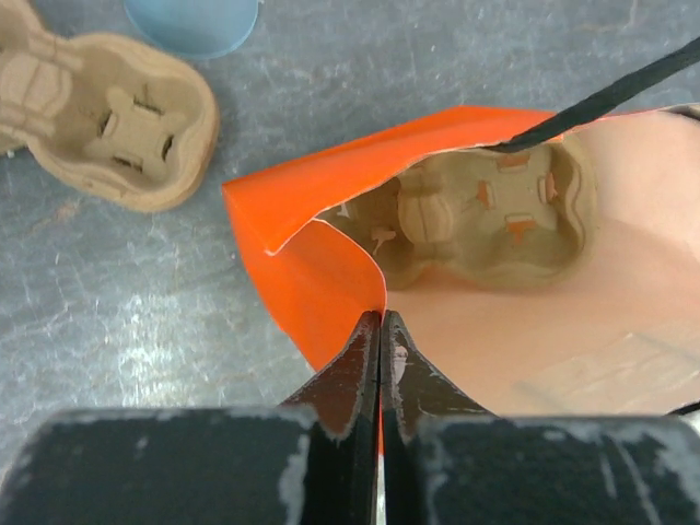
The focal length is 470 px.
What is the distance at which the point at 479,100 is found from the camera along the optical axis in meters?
0.455

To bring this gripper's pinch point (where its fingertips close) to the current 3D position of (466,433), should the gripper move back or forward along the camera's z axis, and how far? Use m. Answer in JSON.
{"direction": "back", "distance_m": 0.117}

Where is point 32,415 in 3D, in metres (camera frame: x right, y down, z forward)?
(-0.237, 0.114, 0.371)

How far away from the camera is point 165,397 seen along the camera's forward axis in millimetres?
390

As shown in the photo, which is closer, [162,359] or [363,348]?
[363,348]

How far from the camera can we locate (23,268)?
1.223ft

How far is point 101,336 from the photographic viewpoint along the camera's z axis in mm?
382

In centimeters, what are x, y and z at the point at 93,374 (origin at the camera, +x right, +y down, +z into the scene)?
(-19.7, 8.7, 38.0)

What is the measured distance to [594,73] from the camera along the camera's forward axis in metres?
0.485

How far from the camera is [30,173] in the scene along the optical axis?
375mm

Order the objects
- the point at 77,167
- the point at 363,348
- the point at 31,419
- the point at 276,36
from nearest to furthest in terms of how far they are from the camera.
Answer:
the point at 363,348, the point at 77,167, the point at 31,419, the point at 276,36

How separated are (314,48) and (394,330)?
36.7 centimetres

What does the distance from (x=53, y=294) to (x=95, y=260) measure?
39 mm

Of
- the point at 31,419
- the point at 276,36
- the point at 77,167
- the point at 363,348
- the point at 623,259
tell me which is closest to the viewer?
the point at 363,348

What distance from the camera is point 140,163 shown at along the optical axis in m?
0.360

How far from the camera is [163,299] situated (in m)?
0.392

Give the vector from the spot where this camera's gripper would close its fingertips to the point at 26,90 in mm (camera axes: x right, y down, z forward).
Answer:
(-211, -127, 162)

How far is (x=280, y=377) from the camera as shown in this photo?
0.409m

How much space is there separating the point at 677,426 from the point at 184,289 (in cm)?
39.6

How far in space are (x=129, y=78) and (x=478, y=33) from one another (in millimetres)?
320

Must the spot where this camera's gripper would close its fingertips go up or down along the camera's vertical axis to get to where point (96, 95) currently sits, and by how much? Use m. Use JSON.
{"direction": "up", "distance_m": 0.137}

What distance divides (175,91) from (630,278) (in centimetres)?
31.5

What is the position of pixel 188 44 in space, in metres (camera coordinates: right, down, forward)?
(-0.130, -0.178, 0.395)

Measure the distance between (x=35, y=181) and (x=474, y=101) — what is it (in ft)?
1.248

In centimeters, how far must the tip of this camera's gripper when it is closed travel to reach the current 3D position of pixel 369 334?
2.8

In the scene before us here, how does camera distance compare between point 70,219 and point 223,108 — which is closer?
point 70,219

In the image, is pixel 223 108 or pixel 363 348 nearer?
pixel 363 348
